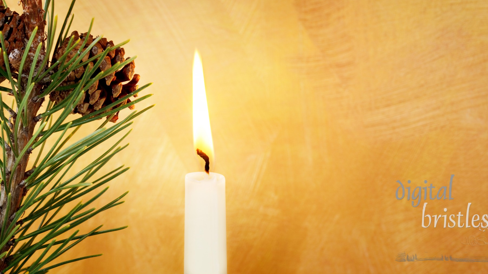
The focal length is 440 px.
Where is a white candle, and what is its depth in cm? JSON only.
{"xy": [204, 223], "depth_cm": 21.8}
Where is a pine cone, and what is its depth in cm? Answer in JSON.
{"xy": [103, 85], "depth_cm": 20.1}
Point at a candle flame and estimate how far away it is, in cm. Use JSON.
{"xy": [201, 112], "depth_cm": 23.3}
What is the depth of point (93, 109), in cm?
19.8
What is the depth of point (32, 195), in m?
0.189
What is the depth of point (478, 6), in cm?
32.5
